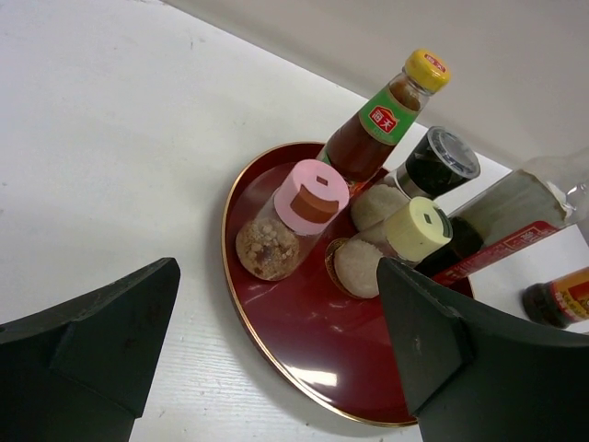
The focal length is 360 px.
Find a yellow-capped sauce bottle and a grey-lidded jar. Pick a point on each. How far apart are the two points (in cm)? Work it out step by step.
Yellow-capped sauce bottle: pixel (356, 151), depth: about 29.8 cm
Grey-lidded jar: pixel (443, 163), depth: about 31.2 cm
Gap across the image: about 7.9 cm
Depth gap = 31.2 - 29.8 = 1.4 cm
Straight-line distance = sqrt(gap across the image^2 + depth gap^2) = sqrt(7.9^2 + 1.4^2) = 8.0 cm
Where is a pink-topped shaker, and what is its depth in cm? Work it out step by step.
Pixel: (274, 241)
Opposite edges: (268, 200), (316, 241)
Size in the image = sqrt((316 - 268)^2 + (241 - 200)^2) = 63 px
Real size: about 4.9 cm
Depth = focal length * real size / size in the image = 360 * 4.9 / 63 = 28.0 cm
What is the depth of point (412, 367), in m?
0.108
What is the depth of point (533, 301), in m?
0.479
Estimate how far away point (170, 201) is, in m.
0.324
